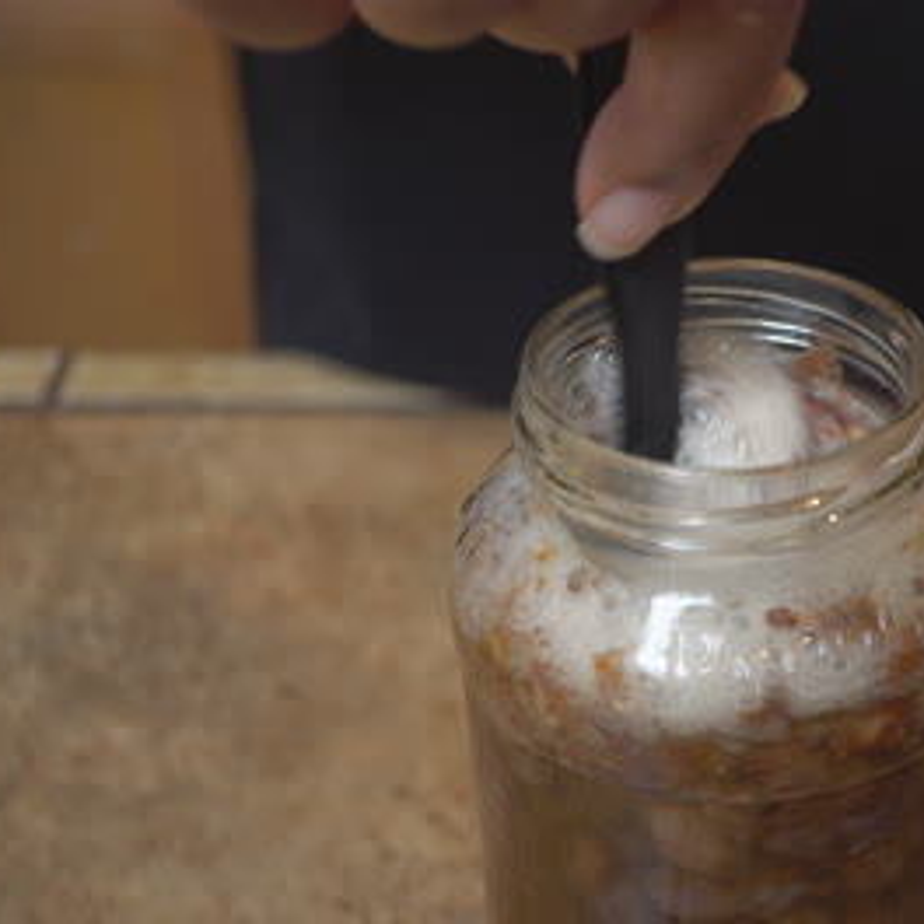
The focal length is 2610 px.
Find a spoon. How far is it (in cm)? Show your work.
Location: (642, 295)
Endpoints: (607, 47), (666, 460)
Apparent size = √((666 − 607)² + (460 − 47)²) = 417 px
Real size ≈ 7.5 cm
Distance from the camera = focal length × real size ÷ apparent size = 2610 × 7.5 ÷ 417 = 46.9 cm
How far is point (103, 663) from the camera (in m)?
0.62
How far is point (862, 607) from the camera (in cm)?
46.8
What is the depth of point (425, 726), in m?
0.61
